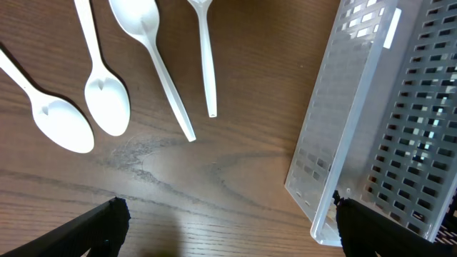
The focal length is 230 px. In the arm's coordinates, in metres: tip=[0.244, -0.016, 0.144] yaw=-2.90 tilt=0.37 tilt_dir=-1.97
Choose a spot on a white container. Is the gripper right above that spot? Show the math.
White container: at (376, 149)
Spot straight below the gripper: (195, 136)
Error right in the image ≈ 0.224 m
Error up in the image ≈ -0.022 m
Image right, in the arm's axes = (cos(yaw), sin(yaw)) = (cos(-2.90), sin(-2.90)) = (-0.971, -0.239)
Image up, in the arm's axes = (-sin(yaw), cos(yaw)) = (0.239, -0.971)
Move = error right · image right + error up · image up = 0.224 · (-0.971, -0.239) + (-0.022) · (0.239, -0.971) = (-0.223, -0.032) m
New position = tip + move = (0.244, -0.016) + (-0.223, -0.032) = (0.021, -0.048) m
Distance to move = √((-0.223)² + (-0.032)²) = 0.225 m
Lined up (within 0.02 m)? 0.225 ≥ 0.02, so no
